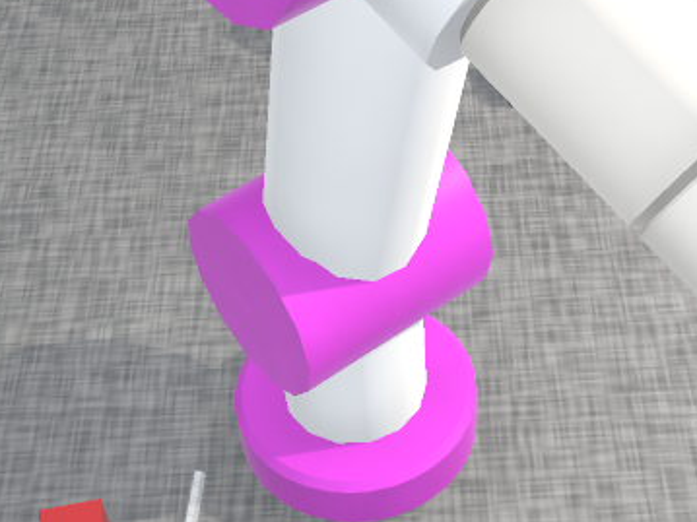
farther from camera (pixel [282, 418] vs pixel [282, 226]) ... pixel [282, 418]
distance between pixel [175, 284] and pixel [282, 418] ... 14.8 cm
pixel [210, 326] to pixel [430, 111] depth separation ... 29.5 cm
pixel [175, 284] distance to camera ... 81.7 cm
